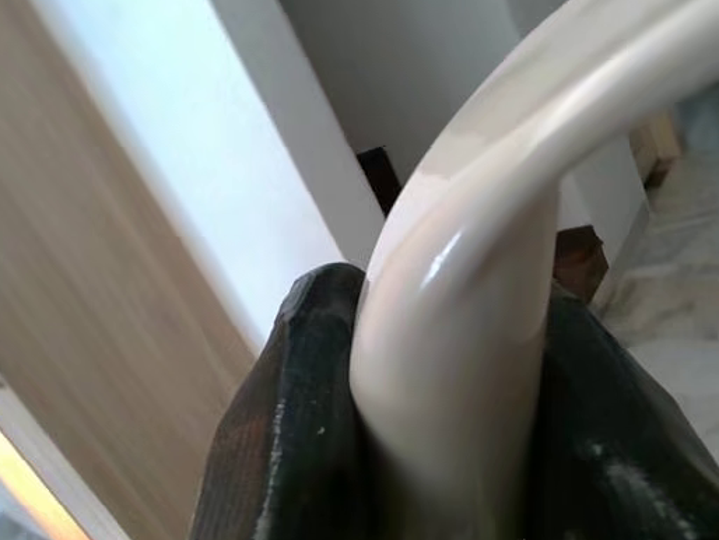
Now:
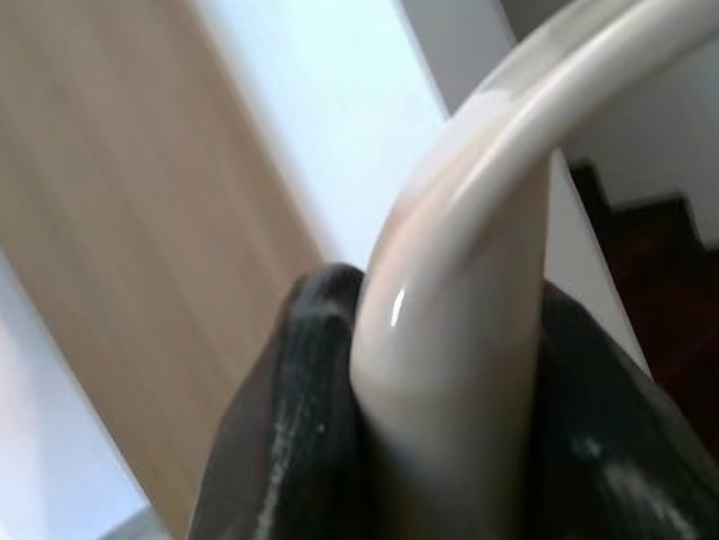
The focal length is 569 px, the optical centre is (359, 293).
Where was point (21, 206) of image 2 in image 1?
out of view
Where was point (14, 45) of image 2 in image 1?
out of view
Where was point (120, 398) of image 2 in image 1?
out of view
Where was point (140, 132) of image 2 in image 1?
out of view
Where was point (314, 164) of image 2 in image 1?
[139, 129]
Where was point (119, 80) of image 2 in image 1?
out of view
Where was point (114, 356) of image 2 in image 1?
out of view
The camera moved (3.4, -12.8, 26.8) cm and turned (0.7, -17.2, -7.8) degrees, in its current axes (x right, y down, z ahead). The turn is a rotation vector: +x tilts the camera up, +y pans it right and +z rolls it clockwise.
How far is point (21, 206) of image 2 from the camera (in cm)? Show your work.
Match in image 1: out of view, so can't triangulate
Depth ≈ 79.9 cm
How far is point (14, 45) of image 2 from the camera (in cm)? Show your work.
Match in image 1: out of view, so can't triangulate
Depth ≈ 79.4 cm
